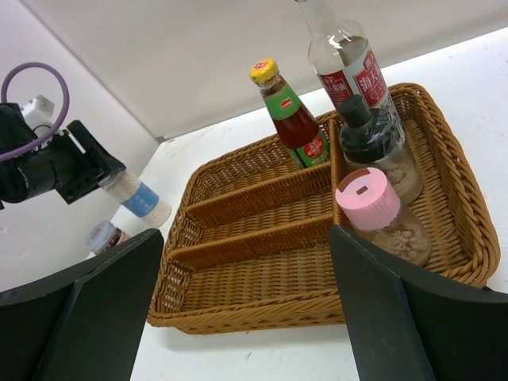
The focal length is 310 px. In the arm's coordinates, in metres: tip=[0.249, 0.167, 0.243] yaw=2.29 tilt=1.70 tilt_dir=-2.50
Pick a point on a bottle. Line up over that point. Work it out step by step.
Bottle: at (298, 131)
Where the gripper would land: (382, 371)
Gap right in the picture ≈ 0.005 m, ignoring height (the point only appears left of the landing spot because of the viewpoint)
Gap up in the picture ≈ 0.241 m
Picture right, in the arm's axes = (cos(yaw), sin(yaw)) = (cos(2.29), sin(2.29)) = (-0.659, 0.752)
Picture up, in the arm's axes = (-sin(yaw), cos(yaw)) = (-0.752, -0.659)
Move = gap right · picture right + gap up · picture up = 0.005 · (-0.659, 0.752) + 0.241 · (-0.752, -0.659) = (-0.185, -0.155) m
New position = tip + move = (0.249, 0.167) + (-0.185, -0.155) = (0.064, 0.012) m
Length of the move = √((-0.185)² + (-0.155)²) = 0.241 m
Already lined up (within 0.02 m)? 0.241 ≥ 0.02, so no
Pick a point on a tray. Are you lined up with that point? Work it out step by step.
Tray: at (246, 266)
Where the gripper would land: (382, 371)
Gap right in the picture ≈ -0.139 m
Gap up in the picture ≈ 0.159 m
Picture right, in the arm's axes = (cos(yaw), sin(yaw)) = (cos(2.29), sin(2.29)) = (-0.659, 0.752)
Picture up, in the arm's axes = (-sin(yaw), cos(yaw)) = (-0.752, -0.659)
Move = gap right · picture right + gap up · picture up = -0.139 · (-0.659, 0.752) + 0.159 · (-0.752, -0.659) = (-0.028, -0.209) m
New position = tip + move = (0.249, 0.167) + (-0.028, -0.209) = (0.221, -0.042) m
Length of the move = √((-0.028)² + (-0.209)²) = 0.211 m
Lined up (within 0.02 m)? 0.211 ≥ 0.02, so no
